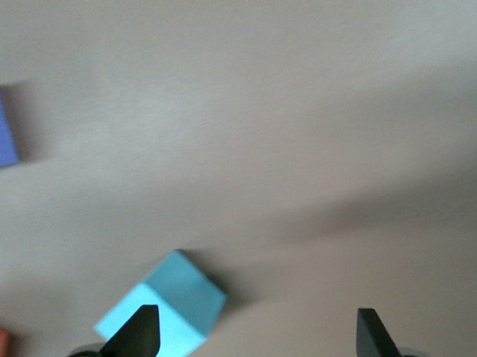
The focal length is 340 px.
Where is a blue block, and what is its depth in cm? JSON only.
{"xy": [8, 150], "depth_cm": 27.0}
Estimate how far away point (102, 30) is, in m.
0.248
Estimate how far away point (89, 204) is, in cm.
28.4
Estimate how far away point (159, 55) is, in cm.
25.0
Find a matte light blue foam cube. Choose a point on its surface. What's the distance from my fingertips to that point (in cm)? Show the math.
Where the fingertips would meet: pixel (258, 325), depth ≈ 16.4 cm
Matte light blue foam cube: pixel (188, 300), depth ≈ 25.4 cm
Forward = object depth - fingertip depth = 25.4 - 16.4 = 9.0 cm
Right of the fingertips ≈ -5.8 cm
Down from the fingertips ≈ 1.5 cm
Straight-line distance = √(forward² + right² + down²) = √(9.0² + (-5.8)² + 1.5²) = 10.8 cm
